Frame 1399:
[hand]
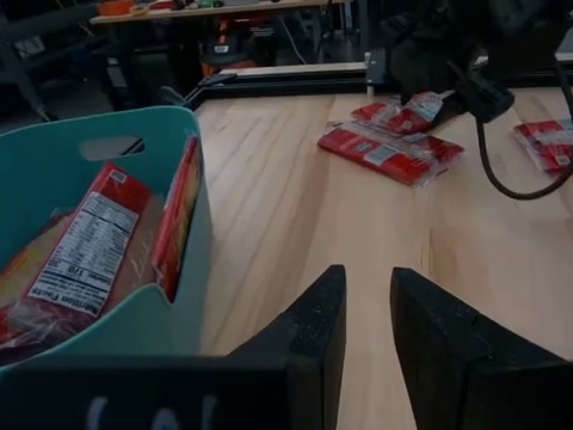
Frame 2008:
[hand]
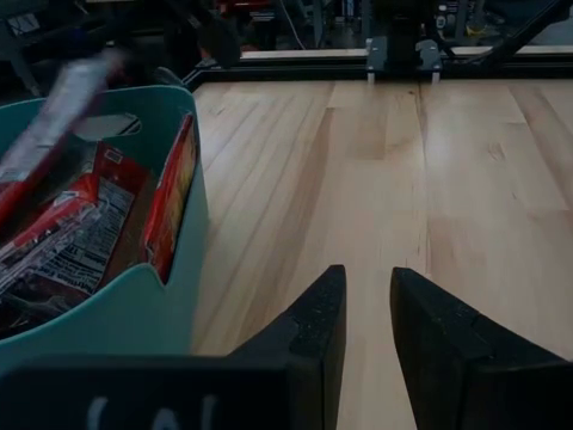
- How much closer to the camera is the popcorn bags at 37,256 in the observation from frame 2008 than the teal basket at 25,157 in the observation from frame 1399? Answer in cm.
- 12.3cm.
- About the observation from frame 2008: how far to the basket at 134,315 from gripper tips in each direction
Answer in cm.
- Left by 10.7cm; down by 5.0cm; forward by 5.8cm.
